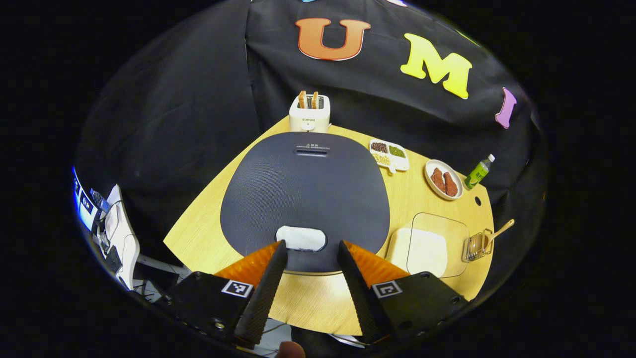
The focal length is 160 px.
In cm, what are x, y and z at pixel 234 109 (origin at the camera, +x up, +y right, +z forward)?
(40.9, -41.6, 64.8)

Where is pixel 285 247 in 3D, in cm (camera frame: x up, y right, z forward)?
(-7.6, -3.1, 14.4)

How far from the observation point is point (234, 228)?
160mm

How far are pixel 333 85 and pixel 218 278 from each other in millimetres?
727

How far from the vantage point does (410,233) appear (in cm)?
29.4

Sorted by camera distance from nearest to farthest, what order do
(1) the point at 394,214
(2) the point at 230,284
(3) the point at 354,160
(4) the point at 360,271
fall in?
1. (2) the point at 230,284
2. (4) the point at 360,271
3. (3) the point at 354,160
4. (1) the point at 394,214

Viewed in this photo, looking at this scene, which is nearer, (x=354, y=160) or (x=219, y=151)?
(x=354, y=160)

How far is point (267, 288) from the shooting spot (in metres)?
0.076

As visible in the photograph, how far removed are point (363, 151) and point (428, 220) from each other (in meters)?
0.306

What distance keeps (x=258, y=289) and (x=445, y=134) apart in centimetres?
83.2

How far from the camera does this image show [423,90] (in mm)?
434

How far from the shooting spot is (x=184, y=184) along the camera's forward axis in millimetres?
619

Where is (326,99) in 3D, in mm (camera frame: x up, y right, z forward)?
(319, 32, 479)

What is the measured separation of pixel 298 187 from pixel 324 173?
0.131 feet

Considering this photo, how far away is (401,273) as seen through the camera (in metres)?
0.081

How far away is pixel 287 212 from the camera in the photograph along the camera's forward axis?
17.3cm

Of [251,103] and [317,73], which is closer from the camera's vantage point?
[317,73]

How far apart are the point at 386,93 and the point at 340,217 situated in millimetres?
616

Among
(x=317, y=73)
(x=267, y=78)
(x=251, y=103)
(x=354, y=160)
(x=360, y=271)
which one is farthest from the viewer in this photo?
(x=251, y=103)

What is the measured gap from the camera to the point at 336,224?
0.165 meters

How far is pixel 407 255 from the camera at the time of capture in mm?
263

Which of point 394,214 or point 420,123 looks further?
point 420,123

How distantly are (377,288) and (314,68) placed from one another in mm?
764
